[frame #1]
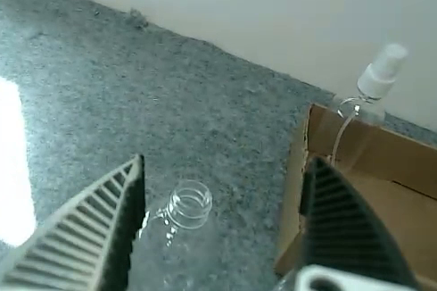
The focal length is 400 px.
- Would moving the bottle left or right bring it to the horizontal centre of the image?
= left
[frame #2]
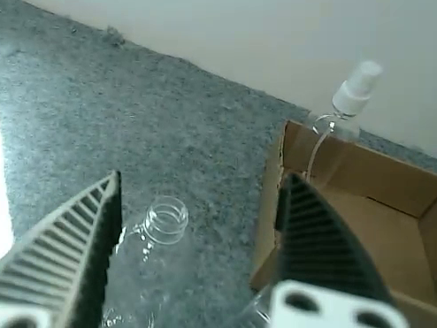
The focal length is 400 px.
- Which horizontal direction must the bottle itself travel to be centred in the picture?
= left
